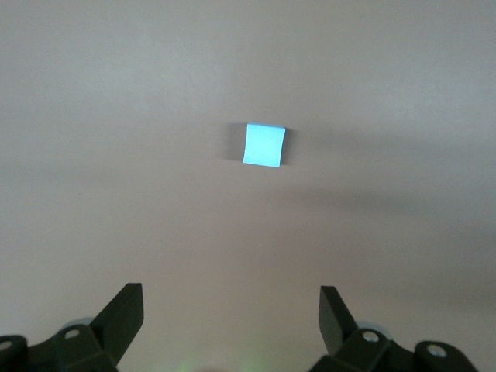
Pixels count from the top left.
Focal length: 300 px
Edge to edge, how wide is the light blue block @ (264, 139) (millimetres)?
Something like 57 millimetres.
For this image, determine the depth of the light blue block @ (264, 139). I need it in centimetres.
I'd say 46.7 centimetres.
